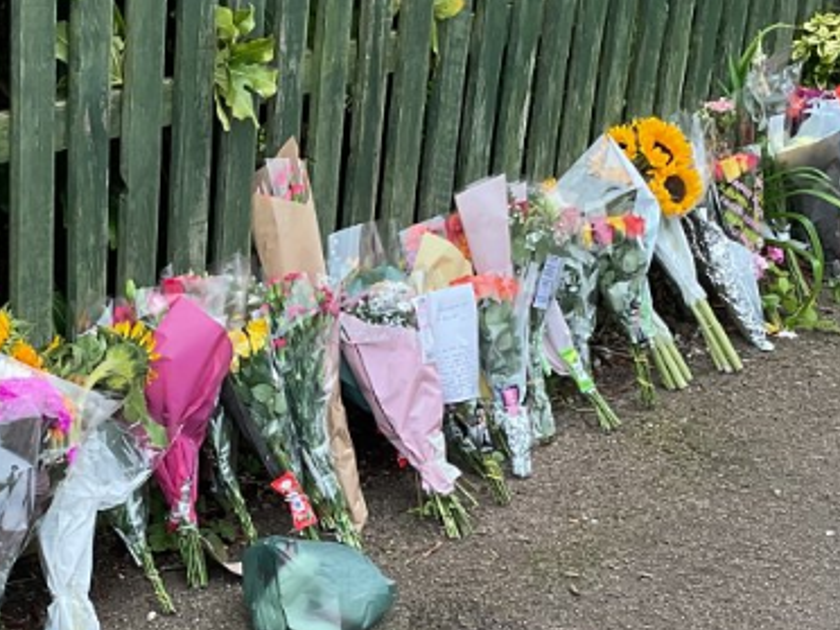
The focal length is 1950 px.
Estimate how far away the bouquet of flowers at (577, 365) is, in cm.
503.9
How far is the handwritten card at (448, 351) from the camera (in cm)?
444.5
